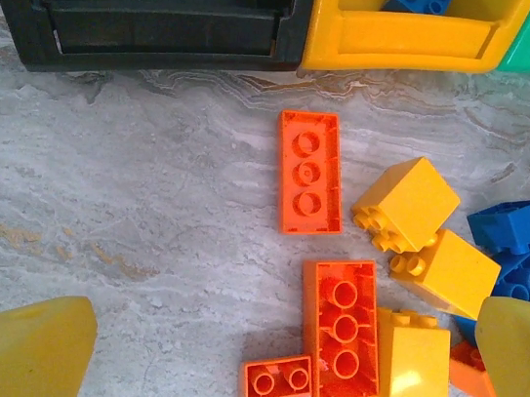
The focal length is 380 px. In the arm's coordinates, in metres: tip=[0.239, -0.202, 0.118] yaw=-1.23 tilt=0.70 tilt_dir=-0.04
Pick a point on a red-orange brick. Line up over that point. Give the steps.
Red-orange brick: pixel (341, 331)
Where the gripper would land: (223, 285)
Gap right in the image ≈ 0.056 m
Gap up in the image ≈ -0.023 m
Image right, in the arm's axes = (cos(yaw), sin(yaw)) = (cos(-1.23), sin(-1.23)) = (0.334, -0.942)
Image up, in the arm's axes = (-sin(yaw), cos(yaw)) = (0.942, 0.334)
Move = gap right · image right + gap up · image up = 0.056 · (0.334, -0.942) + (-0.023) · (0.942, 0.334) = (-0.003, -0.060) m
Goal = tip + move = (0.239, -0.202) + (-0.003, -0.060) = (0.236, -0.262) m
Length of the move = √((-0.003)² + (-0.060)²) = 0.060 m
Already lined up (within 0.02 m)? 0.060 ≥ 0.02, so no
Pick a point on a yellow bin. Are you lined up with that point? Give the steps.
Yellow bin: pixel (402, 38)
Where the gripper would land: (223, 285)
Gap right in the image ≈ 0.081 m
Gap up in the image ≈ 0.122 m
Image right, in the arm's axes = (cos(yaw), sin(yaw)) = (cos(-1.23), sin(-1.23)) = (0.334, -0.942)
Image up, in the arm's axes = (-sin(yaw), cos(yaw)) = (0.942, 0.334)
Move = gap right · image right + gap up · image up = 0.081 · (0.334, -0.942) + 0.122 · (0.942, 0.334) = (0.142, -0.036) m
Goal = tip + move = (0.239, -0.202) + (0.142, -0.036) = (0.381, -0.238) m
Length of the move = √(0.142² + (-0.036)²) = 0.146 m
Lined up (within 0.02 m)? 0.146 ≥ 0.02, so no
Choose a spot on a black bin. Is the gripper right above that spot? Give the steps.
Black bin: pixel (159, 28)
Where the gripper would land: (223, 285)
Gap right in the image ≈ -0.036 m
Gap up in the image ≈ 0.108 m
Image right, in the arm's axes = (cos(yaw), sin(yaw)) = (cos(-1.23), sin(-1.23)) = (0.334, -0.942)
Image up, in the arm's axes = (-sin(yaw), cos(yaw)) = (0.942, 0.334)
Move = gap right · image right + gap up · image up = -0.036 · (0.334, -0.942) + 0.108 · (0.942, 0.334) = (0.090, 0.070) m
Goal = tip + move = (0.239, -0.202) + (0.090, 0.070) = (0.329, -0.132) m
Length of the move = √(0.090² + 0.070²) = 0.114 m
Lined up (within 0.02 m)? 0.114 ≥ 0.02, so no
